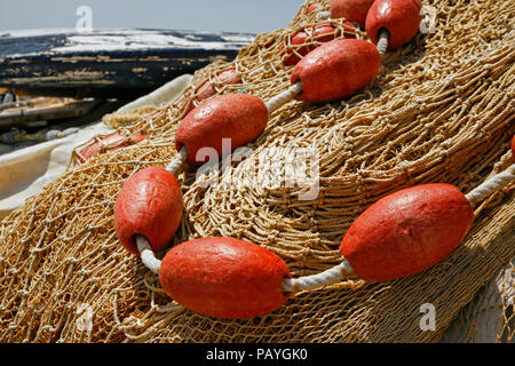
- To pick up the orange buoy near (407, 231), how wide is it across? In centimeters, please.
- 7.2 cm
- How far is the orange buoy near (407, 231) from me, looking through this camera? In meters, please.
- 0.555 m
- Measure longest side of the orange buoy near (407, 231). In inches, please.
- 4.7 in
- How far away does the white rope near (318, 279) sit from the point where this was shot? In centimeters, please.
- 57.1 cm
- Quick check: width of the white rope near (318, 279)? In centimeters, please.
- 1.2 cm
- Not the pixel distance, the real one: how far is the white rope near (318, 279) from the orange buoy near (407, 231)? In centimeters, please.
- 9.0 cm
